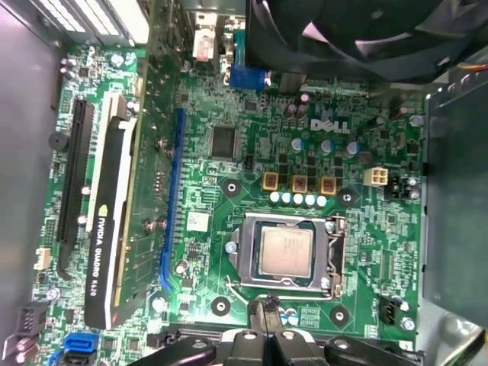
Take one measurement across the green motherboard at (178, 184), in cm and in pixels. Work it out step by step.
Actual size ≈ 23.7 cm
Opposite edges: (49, 181), (419, 191)
Size in pixels = √((419 - 49)² + (191 - 181)²) = 370 px
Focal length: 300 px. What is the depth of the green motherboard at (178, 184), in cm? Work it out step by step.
Depth = focal length × actual size / size in pixels = 300 × 23.7 / 370 = 19.2 cm
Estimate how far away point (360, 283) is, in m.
0.19
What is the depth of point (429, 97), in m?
0.21
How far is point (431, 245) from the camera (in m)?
0.20
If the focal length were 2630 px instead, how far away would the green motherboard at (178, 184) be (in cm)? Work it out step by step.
Depth = focal length × actual size / size in pixels = 2630 × 23.7 / 370 = 168.5 cm
